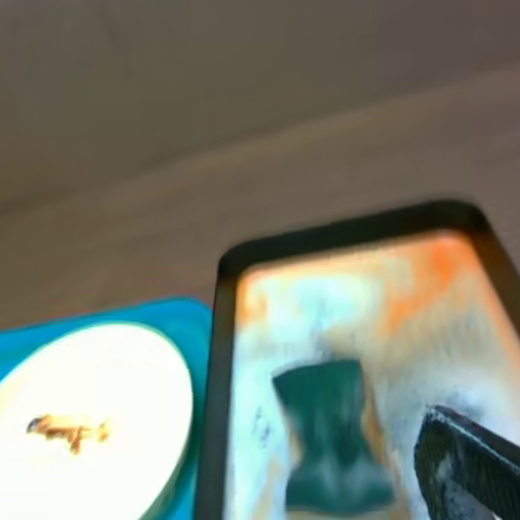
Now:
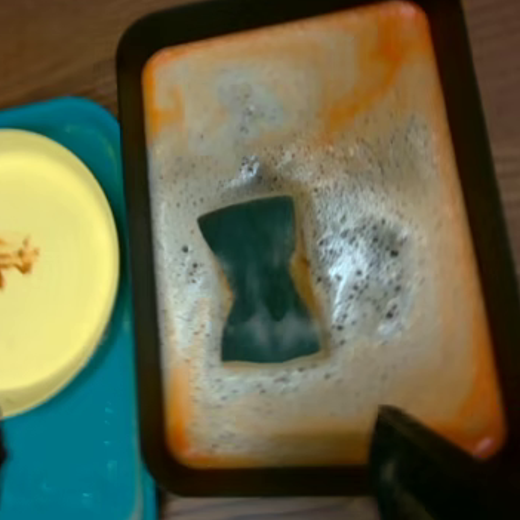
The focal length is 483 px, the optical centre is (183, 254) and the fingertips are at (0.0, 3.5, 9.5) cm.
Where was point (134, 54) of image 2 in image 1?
[232, 266]
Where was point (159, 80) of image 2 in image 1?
[250, 286]
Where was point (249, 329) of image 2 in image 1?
[317, 473]
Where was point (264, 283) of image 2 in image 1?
[333, 433]
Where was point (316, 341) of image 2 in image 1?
[389, 490]
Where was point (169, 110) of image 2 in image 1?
[256, 308]
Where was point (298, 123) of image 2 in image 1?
[366, 317]
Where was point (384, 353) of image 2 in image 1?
out of view
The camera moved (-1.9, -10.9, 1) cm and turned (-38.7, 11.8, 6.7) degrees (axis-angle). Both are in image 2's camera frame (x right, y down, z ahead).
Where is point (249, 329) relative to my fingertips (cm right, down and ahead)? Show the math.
In image 1: (317, 473)
Lens distortion: small
With the camera's turn undone = (317, 473) rotated by (38.7, -11.8, -6.7) degrees = (210, 119)
Parallax in y = 119 - 329 = -210 px
Pixels from centre = 119 - 254 = -135 px
Depth = (focal length * move down - pixels from centre * move ahead) / parallax = (483 * (-10.9) - (-135) * 1) / (-210) = (-5264.7 - (-135)) / (-210) = -5129.7 / (-210) = 24.4 cm
Right of the camera = (x - centre x) * depth / focal length = (249 - 183) * 24.4 / 483 = 3.3 cm
Down from the camera = (y - centre y) * depth / focal length = (329 - 254) * 24.4 / 483 = 3.8 cm
From the fingertips = (right, down, depth) - fingertips = (3.3, 3.8, 24.4) - (0.0, 3.5, 9.5) = (3.3, 0.3, 14.9) cm
If I closed now, would that point be between the fingertips? no
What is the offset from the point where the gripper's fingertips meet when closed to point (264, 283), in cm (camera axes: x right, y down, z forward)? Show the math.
In image 1: (333, 433)
Lens distortion: small
With the camera's turn undone = (333, 433) rotated by (38.7, -11.8, -6.7) degrees = (225, 80)
Parallax in y = 80 - 283 = -203 px
Pixels from centre = 80 - 254 = -174 px
Depth = (focal length * move down - pixels from centre * move ahead) / parallax = (483 * (-10.9) - (-174) * 1) / (-203) = (-5264.7 - (-174)) / (-203) = -5090.7 / (-203) = 25.1 cm
Right of the camera = (x - centre x) * depth / focal length = (264 - 183) * 25.1 / 483 = 4.2 cm
Down from the camera = (y - centre y) * depth / focal length = (283 - 254) * 25.1 / 483 = 1.5 cm
From the fingertips = (right, down, depth) - fingertips = (4.2, 1.5, 25.1) - (0.0, 3.5, 9.5) = (4.2, -2.0, 15.6) cm
If I closed now, would that point be between the fingertips? no
